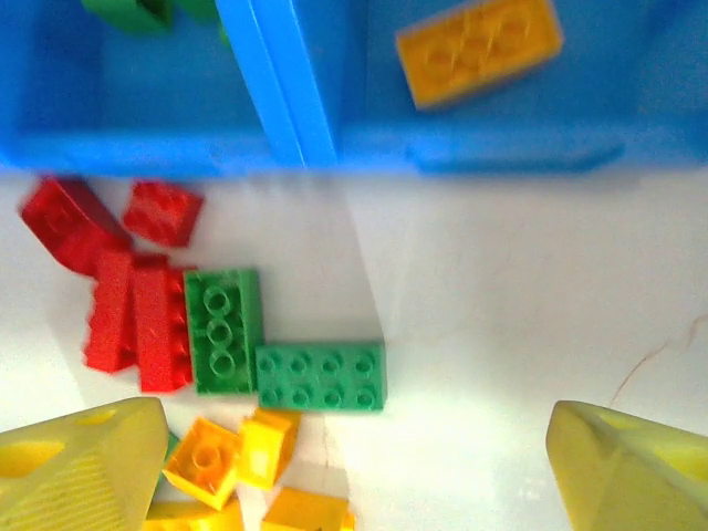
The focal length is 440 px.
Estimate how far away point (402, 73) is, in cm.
21.4
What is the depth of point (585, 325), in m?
0.206
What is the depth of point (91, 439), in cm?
7.1
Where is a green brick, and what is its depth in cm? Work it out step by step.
Pixel: (321, 376)
Opposite edges: (255, 379), (385, 375)
Size in pixels = √((385 − 255)² + (379 − 375)²) = 130 px
Real size ≈ 6.5 cm
Depth = focal length × real size / size in pixels = 440 × 6.5 / 130 = 22.0 cm
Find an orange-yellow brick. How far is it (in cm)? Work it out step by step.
Pixel: (479, 50)
Opposite edges: (406, 74), (555, 16)
Size in pixels = √((555 − 406)² + (74 − 16)²) = 160 px
Real size ≈ 6.4 cm
Depth = focal length × real size / size in pixels = 440 × 6.4 / 160 = 17.6 cm
